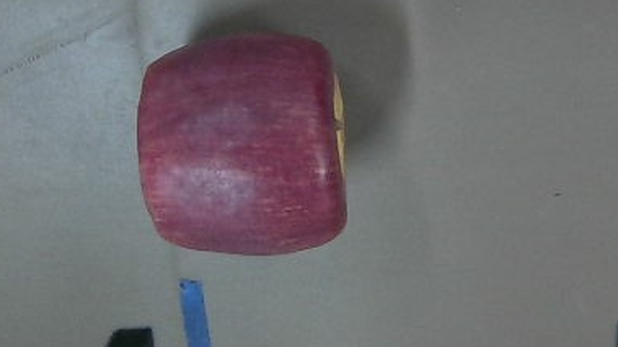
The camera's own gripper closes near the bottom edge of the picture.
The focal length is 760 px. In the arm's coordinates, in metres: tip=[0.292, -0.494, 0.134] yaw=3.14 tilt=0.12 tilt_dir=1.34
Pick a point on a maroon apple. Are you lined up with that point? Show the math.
Maroon apple: at (240, 121)
Where the gripper would land: (365, 134)
Offset right in the picture ≈ -0.039 m
Offset up in the picture ≈ 0.025 m
Picture right, in the arm's axes = (cos(yaw), sin(yaw)) = (cos(3.14), sin(3.14)) = (-1.000, 0.002)
Picture up, in the arm's axes = (-sin(yaw), cos(yaw)) = (-0.002, -1.000)
Move = offset right * picture right + offset up * picture up = -0.039 * (-1.000, 0.002) + 0.025 * (-0.002, -1.000) = (0.039, -0.025) m
Goal = tip + move = (0.292, -0.494) + (0.039, -0.025) = (0.331, -0.519) m
Length of the move = sqrt(0.039^2 + (-0.025)^2) = 0.046 m
Lined up (within 0.02 m)? 0.046 >= 0.02, so no
